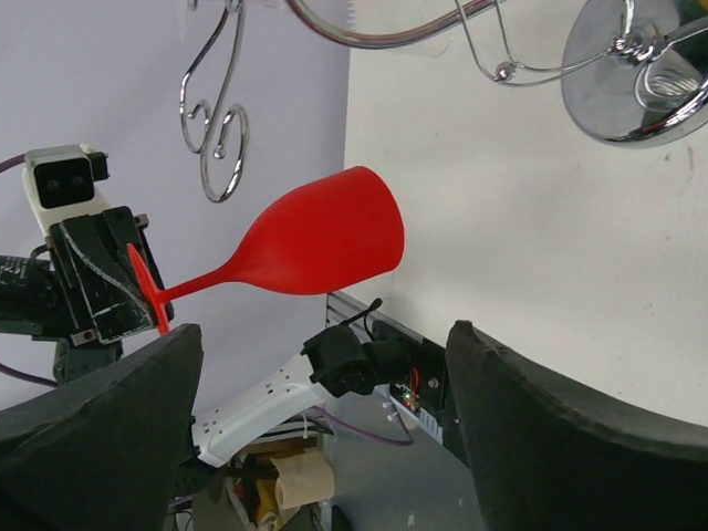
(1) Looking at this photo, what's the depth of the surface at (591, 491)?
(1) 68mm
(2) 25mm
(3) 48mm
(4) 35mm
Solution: 1
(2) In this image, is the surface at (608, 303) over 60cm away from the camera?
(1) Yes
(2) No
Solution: 2
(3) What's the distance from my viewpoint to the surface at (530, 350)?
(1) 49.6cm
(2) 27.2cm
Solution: 1
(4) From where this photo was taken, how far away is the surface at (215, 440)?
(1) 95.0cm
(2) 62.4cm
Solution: 2
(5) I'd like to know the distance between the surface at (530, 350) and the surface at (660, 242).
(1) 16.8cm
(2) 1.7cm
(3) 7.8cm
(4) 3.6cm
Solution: 1
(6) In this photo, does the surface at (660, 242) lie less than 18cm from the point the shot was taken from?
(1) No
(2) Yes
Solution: 1
